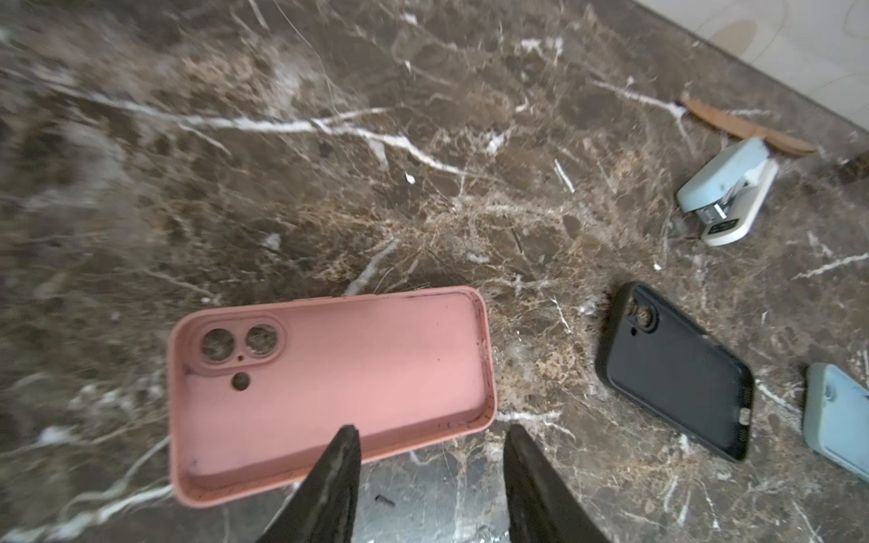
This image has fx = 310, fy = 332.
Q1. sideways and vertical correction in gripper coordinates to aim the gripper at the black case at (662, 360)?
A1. Right 17.2 centimeters; down 6.7 centimeters

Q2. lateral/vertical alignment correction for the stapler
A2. Right 23.4 centimeters; up 3.1 centimeters

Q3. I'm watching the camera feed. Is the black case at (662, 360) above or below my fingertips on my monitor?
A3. Above

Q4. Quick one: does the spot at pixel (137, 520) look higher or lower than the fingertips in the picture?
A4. Lower

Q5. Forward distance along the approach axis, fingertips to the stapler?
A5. 17.4 centimeters

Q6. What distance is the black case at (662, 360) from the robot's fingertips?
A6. 21.4 centimeters

